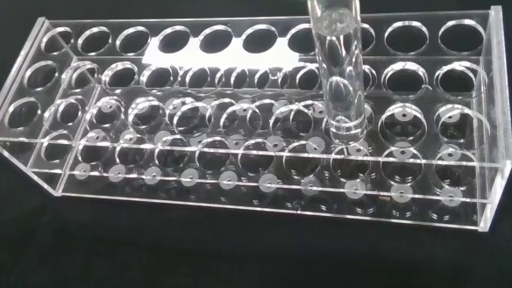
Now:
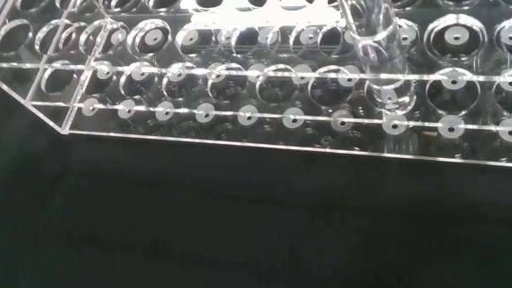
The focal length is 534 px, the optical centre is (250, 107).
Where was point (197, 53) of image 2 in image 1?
[185, 126]
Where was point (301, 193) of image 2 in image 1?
[275, 251]
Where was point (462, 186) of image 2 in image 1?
[411, 244]
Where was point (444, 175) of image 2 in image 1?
[396, 234]
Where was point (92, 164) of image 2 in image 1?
[85, 225]
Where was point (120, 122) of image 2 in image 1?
[111, 185]
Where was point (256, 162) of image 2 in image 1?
[235, 223]
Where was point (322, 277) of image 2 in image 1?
out of view
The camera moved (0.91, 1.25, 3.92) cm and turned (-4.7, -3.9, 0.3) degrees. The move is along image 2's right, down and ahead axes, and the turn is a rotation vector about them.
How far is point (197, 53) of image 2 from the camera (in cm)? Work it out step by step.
Match in image 1: (185, 126)
Lens distortion: small
Corrected for the turn = (185, 126) rotated by (4.7, 3.9, -0.3) degrees = (222, 82)
Parallax in y = 82 − 53 = 29 px
Pixels from centre = 82 − 107 = -25 px
Depth = (focal length × move down − pixels from centre × move ahead) ÷ parallax = (534 × 1.25 − (-25) × 3.92) ÷ 29 = (667.5 − (-98)) ÷ 29 = 765.5 ÷ 29 = 26.4 cm
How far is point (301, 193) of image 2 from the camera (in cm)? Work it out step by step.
Match in image 1: (275, 251)
Lens distortion: small
Corrected for the turn = (275, 251) rotated by (4.7, 3.9, -0.3) degrees = (311, 205)
Parallax in y = 205 − 193 = 12 px
Pixels from centre = 205 − 107 = 98 px
Depth = (focal length × move down − pixels from centre × move ahead) ÷ parallax = (534 × 1.25 − 98 × 3.92) ÷ 12 = (667.5 − 384.16) ÷ 12 = 283.34 ÷ 12 = 23.6 cm
